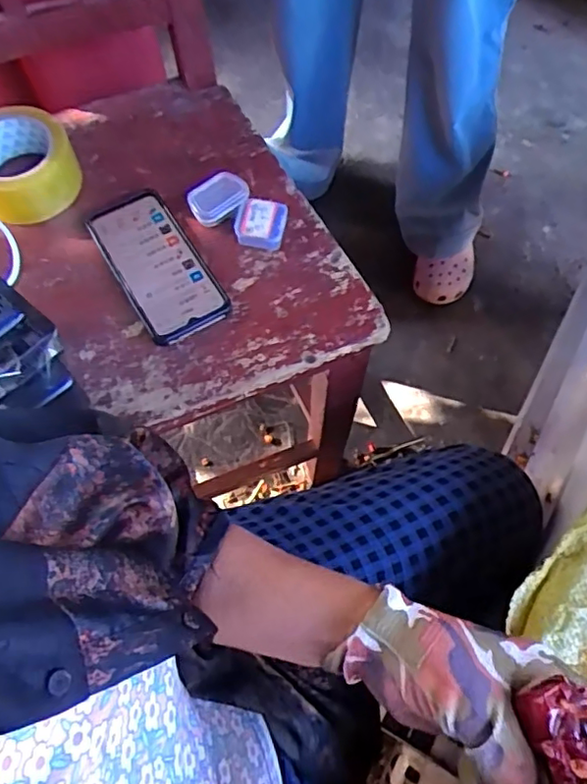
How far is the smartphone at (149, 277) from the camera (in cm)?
56.0
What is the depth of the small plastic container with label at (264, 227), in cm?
57.9
